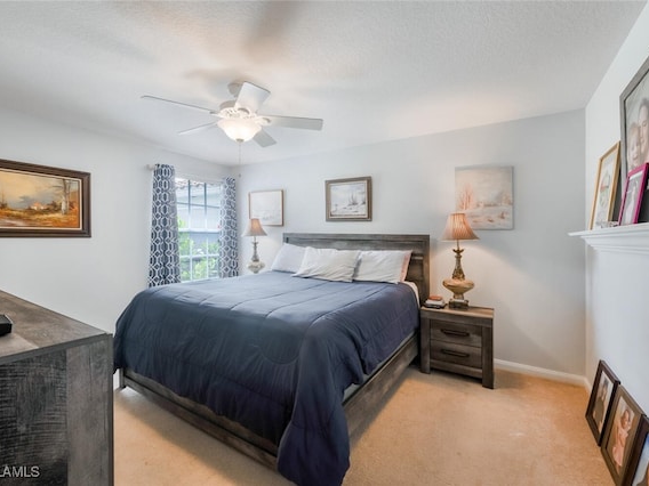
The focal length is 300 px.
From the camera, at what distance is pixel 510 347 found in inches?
115

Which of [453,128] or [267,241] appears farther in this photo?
[267,241]

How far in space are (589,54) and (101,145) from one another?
430 cm

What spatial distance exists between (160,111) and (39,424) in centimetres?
269

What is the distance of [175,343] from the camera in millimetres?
2038

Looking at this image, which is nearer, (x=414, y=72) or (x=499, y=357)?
(x=414, y=72)

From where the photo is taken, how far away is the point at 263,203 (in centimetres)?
459

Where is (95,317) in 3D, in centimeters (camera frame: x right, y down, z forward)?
(-245, 80, 326)

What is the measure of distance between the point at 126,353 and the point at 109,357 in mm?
1886

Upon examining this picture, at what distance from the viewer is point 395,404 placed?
7.60 feet

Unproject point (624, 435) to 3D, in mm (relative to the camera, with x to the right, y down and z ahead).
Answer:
(1553, 996, 1555)

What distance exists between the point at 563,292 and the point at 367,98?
242 centimetres

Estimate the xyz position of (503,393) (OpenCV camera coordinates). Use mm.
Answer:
(1468, 1232, 2473)

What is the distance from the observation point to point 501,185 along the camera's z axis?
9.55 feet

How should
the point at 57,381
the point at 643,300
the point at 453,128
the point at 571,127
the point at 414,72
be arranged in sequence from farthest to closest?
the point at 453,128
the point at 571,127
the point at 414,72
the point at 643,300
the point at 57,381

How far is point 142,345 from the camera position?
2.25 meters

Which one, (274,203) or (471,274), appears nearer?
(471,274)

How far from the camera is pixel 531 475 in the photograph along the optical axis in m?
1.63

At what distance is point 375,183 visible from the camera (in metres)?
3.66

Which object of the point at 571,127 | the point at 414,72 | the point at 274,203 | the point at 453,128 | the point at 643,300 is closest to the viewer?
the point at 643,300

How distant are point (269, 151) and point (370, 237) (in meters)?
1.79

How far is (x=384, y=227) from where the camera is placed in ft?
11.8

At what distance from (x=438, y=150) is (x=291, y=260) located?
212 centimetres
